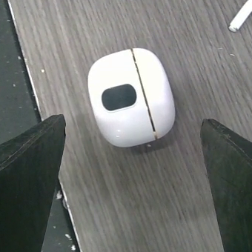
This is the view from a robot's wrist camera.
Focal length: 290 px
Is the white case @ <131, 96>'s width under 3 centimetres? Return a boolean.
false
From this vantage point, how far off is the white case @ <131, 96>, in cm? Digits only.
15.2
